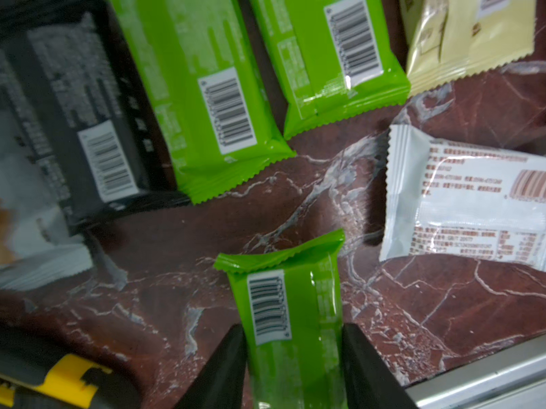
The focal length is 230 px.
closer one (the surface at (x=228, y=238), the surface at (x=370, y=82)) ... the surface at (x=370, y=82)
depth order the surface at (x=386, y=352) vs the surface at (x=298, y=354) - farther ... the surface at (x=386, y=352)
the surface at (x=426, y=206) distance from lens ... 91 millimeters
